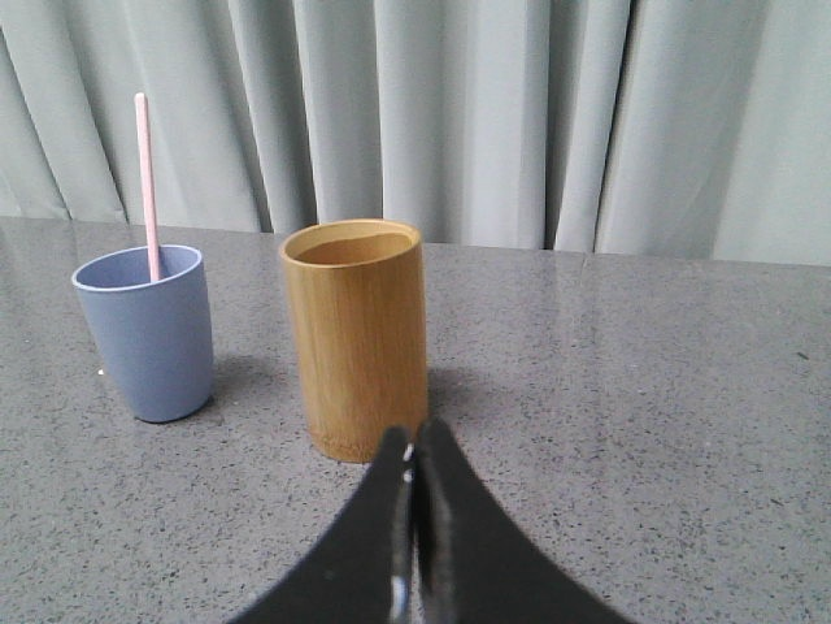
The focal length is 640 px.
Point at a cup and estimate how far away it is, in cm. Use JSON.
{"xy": [144, 334], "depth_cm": 39.2}
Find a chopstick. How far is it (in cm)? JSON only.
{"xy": [144, 182], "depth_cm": 44.1}
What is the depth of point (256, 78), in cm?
72.3
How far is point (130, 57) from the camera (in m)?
0.767
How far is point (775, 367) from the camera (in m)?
0.461
